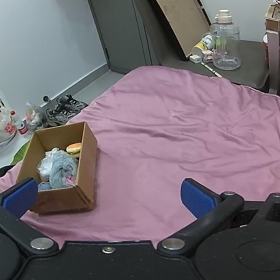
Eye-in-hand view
For this image, determine the depth of the plush toy at (63, 172). Round it.
=> 46 centimeters.
What's the depth to the surface at (78, 14)? Round it.
=> 148 centimeters.
Judging by depth only, is the surface at (57, 144) nearer to the viewer than the surface at (171, 177)? True or false?
=> False.
